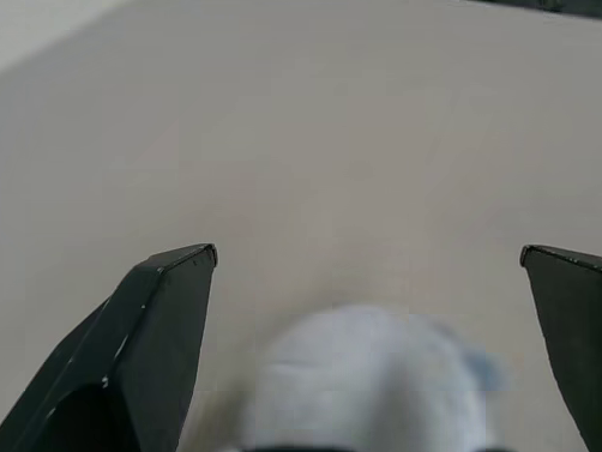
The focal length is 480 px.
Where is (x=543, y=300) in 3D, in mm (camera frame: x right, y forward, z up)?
(50, 94, -15)

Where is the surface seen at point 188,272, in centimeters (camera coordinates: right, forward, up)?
(-2.0, 8.9, -0.9)

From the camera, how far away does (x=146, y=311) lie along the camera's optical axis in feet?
0.23

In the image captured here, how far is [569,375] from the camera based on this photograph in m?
0.08

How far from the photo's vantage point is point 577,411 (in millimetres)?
79

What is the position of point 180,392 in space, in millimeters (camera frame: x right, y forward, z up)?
(-20, 79, -27)

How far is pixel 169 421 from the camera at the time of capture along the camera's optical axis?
0.07 m

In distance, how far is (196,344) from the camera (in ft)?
0.29

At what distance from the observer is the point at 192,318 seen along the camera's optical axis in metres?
0.09

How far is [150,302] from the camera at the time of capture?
0.07m

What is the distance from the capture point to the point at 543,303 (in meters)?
0.09

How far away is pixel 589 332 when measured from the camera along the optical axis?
0.07 meters
